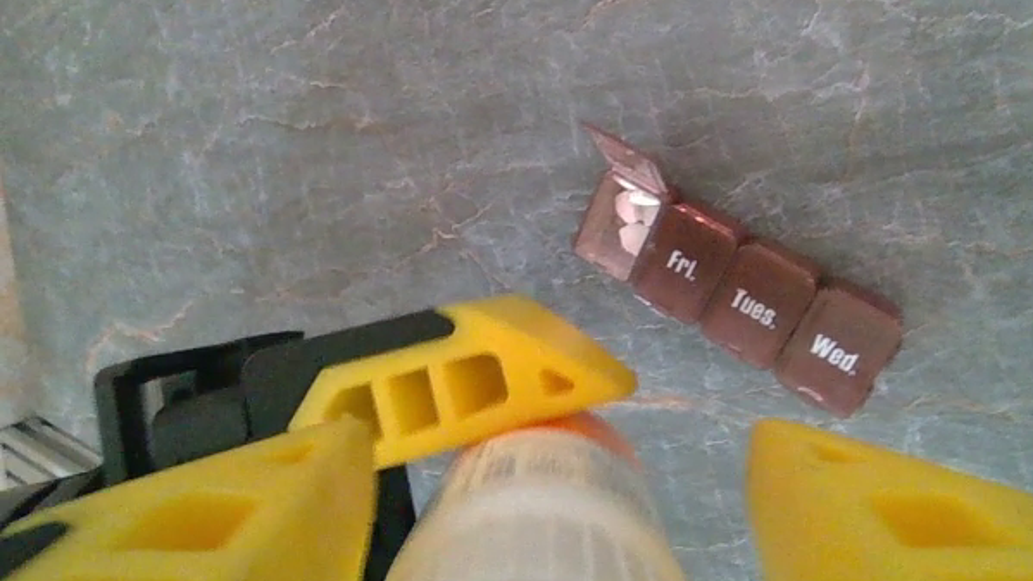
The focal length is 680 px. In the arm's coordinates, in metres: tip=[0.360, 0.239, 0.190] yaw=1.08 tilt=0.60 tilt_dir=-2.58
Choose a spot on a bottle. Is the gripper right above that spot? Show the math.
Bottle: pixel (537, 540)
Spot straight below the gripper: (561, 451)
Gap right in the image ≈ 0.007 m (measured parallel to the ground, though from here the point appears left of the landing spot)
Gap up in the image ≈ 0.000 m
Image right, in the arm's axes = (cos(yaw), sin(yaw)) = (cos(1.08), sin(1.08)) = (0.471, 0.882)
Image up, in the arm's axes = (-sin(yaw), cos(yaw)) = (-0.882, 0.471)
Move = gap right * image right + gap up * image up = 0.007 * (0.471, 0.882) + 0.000 * (-0.882, 0.471) = (0.003, 0.006) m
New position = tip + move = (0.360, 0.239) + (0.003, 0.006) = (0.363, 0.245) m
Length of the move = sqrt(0.003^2 + 0.006^2) = 0.007 m
Lined up (within 0.02 m)? 0.007 < 0.02, so yes
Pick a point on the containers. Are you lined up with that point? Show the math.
Containers: pixel (742, 290)
Spot straight below the gripper: (561, 451)
Gap right in the image ≈ -0.016 m (measured parallel to the ground, though from here the point appears right of the landing spot)
Gap up in the image ≈ -0.019 m (measured parallel to the ground, though from here the point appears above the landing spot)
Image right, in the arm's axes = (cos(yaw), sin(yaw)) = (cos(1.08), sin(1.08)) = (0.471, 0.882)
Image up, in the arm's axes = (-sin(yaw), cos(yaw)) = (-0.882, 0.471)
Move = gap right * image right + gap up * image up = -0.016 * (0.471, 0.882) + (-0.019) * (-0.882, 0.471) = (0.009, -0.023) m
New position = tip + move = (0.360, 0.239) + (0.009, -0.023) = (0.369, 0.216) m
Length of the move = sqrt(0.009^2 + (-0.023)^2) = 0.025 m
Lined up (within 0.02 m)? 0.025 >= 0.02, so no
